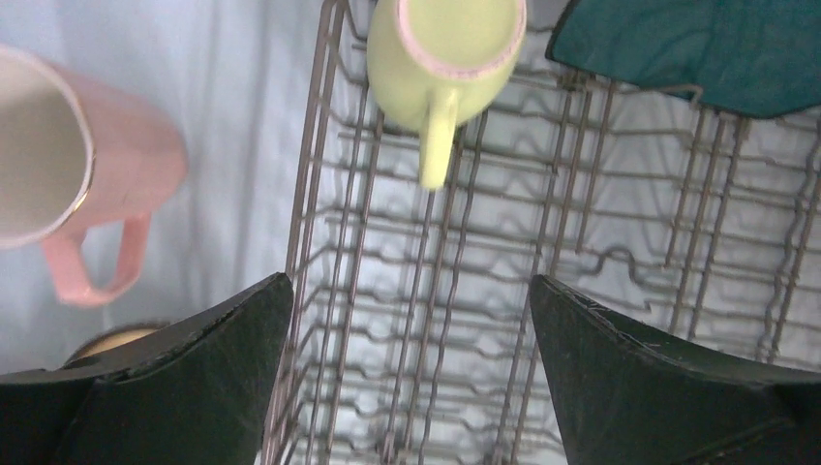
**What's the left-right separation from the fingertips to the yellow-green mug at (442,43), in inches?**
0.6 in to the right

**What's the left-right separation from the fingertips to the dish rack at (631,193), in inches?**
6.4 in to the right

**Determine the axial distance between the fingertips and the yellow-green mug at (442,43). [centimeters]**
9.3 cm

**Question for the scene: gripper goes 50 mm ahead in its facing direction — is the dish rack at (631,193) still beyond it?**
Yes

